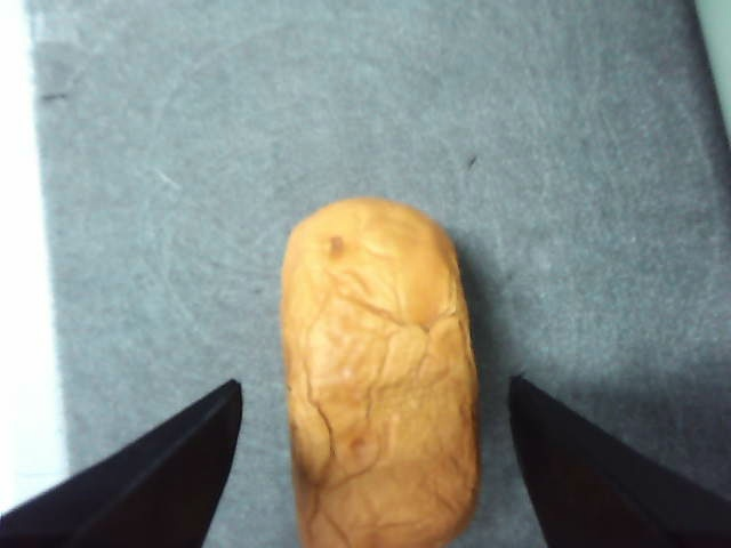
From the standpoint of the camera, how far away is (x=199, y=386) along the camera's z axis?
6.36 inches

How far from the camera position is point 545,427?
0.325 ft

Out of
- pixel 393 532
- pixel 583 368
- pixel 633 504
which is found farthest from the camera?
pixel 583 368

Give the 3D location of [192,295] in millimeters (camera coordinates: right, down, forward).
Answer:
(-58, 7, 165)

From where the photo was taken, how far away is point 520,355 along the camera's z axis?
157 millimetres

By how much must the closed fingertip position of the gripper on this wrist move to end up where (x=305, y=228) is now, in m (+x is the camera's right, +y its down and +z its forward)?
(-0.019, -0.041, 0.008)

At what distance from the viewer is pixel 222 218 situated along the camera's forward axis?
168 mm

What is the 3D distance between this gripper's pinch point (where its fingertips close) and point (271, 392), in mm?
50

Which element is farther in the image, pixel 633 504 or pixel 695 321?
pixel 695 321

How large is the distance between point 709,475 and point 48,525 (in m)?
0.17

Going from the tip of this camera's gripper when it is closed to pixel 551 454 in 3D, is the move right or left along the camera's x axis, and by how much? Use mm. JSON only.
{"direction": "right", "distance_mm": 32}

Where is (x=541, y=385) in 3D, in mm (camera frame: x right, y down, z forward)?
(51, 34, 156)

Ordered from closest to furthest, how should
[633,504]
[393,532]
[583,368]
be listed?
[633,504]
[393,532]
[583,368]

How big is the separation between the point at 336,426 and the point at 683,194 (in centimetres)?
12.8

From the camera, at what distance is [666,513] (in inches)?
2.74

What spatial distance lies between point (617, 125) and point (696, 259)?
0.05 metres

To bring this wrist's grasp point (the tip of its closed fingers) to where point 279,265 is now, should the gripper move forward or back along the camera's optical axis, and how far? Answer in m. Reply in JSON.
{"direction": "forward", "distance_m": 0.041}

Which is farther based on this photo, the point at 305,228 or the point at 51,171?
the point at 51,171

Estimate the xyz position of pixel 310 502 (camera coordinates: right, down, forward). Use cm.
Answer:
(-1.5, 5.2, 11.7)

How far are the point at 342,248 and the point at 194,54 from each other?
0.10 metres

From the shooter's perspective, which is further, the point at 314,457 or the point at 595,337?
the point at 595,337

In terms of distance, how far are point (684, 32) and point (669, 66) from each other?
0.01 m

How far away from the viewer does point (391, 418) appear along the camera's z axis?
0.11 meters

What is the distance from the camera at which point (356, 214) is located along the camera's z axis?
5.06 inches

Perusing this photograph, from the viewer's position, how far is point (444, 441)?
0.11 meters

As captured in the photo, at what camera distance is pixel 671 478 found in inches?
3.07

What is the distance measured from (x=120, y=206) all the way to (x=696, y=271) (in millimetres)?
183
